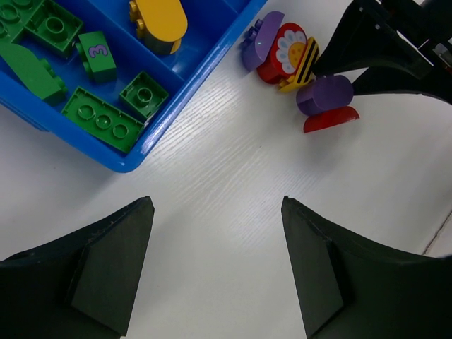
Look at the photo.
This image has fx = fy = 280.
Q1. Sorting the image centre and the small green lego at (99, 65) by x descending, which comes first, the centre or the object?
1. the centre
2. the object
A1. 1.

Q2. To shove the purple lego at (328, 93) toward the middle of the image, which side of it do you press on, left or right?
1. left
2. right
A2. 2.

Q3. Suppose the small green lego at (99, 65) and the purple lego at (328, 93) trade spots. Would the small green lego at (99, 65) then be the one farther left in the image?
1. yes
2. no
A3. 2.

